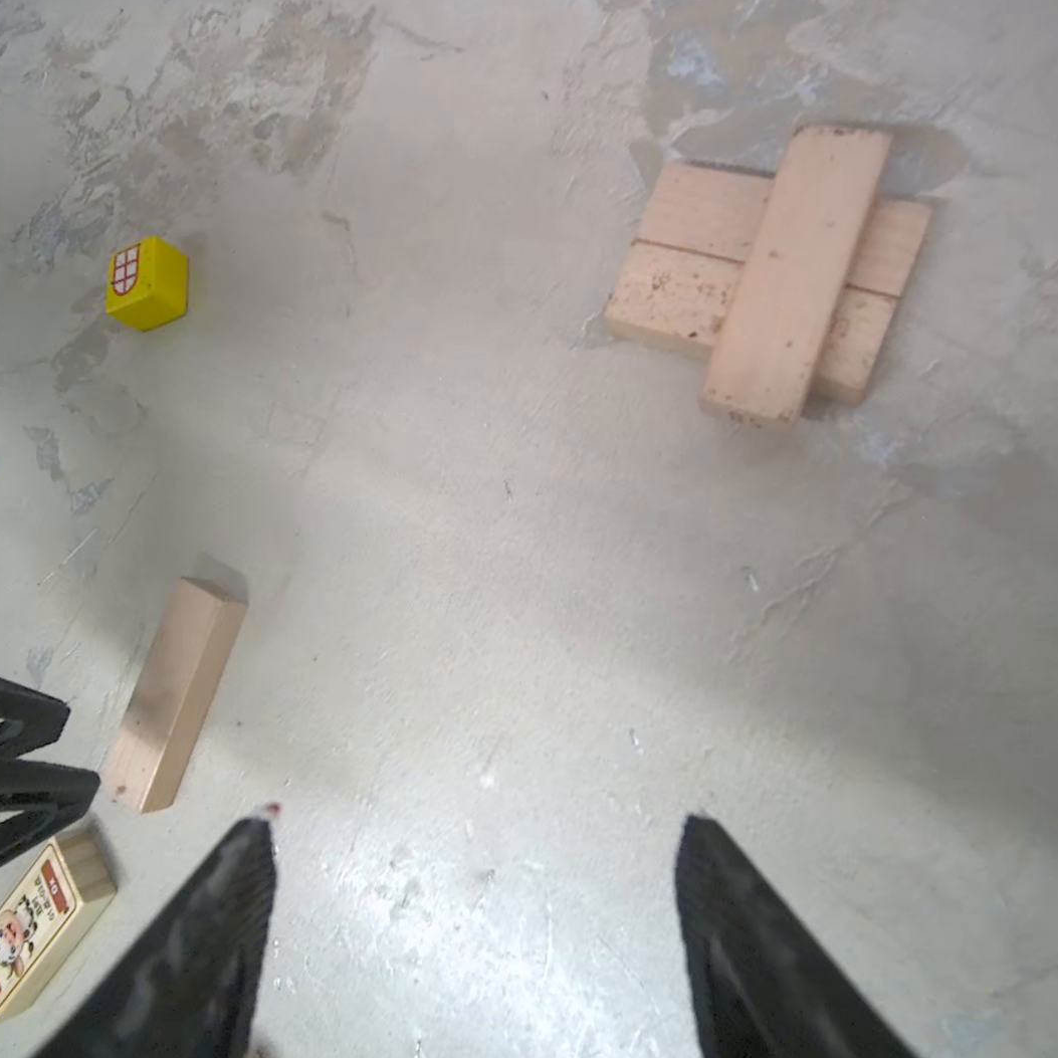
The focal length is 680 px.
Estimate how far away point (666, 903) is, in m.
0.182
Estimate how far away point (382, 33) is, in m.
0.296
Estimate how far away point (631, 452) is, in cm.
21.2
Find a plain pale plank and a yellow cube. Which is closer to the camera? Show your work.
Plain pale plank: pixel (201, 620), depth ≈ 24.8 cm
Yellow cube: pixel (148, 276), depth ≈ 29.3 cm
Depths: 24.8 < 29.3
Closer: plain pale plank
